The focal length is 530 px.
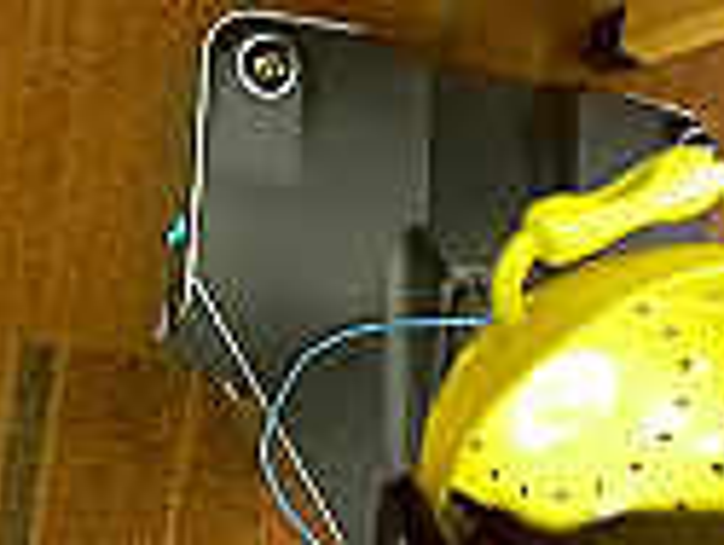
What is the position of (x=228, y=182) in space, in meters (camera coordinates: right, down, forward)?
(-0.120, -0.081, 0.464)

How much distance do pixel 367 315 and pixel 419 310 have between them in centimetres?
4.9

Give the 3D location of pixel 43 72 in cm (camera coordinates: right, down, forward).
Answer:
(-40.7, -25.6, 64.4)

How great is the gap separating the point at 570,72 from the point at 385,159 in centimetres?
62.6

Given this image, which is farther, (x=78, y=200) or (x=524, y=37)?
(x=524, y=37)

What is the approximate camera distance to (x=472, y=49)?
2.927 ft

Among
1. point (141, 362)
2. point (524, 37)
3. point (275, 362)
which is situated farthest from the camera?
point (524, 37)

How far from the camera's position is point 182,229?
18.39 inches

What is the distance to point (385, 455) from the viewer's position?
0.494 meters

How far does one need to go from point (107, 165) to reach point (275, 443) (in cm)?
45.0

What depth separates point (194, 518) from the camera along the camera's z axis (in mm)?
778

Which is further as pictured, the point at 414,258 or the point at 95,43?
the point at 95,43

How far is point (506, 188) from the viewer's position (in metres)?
0.623

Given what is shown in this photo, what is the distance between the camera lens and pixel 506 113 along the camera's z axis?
0.636 meters

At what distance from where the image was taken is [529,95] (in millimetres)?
653

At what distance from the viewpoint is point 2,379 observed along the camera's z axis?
65.8cm

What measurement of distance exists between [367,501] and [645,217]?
42.0 centimetres
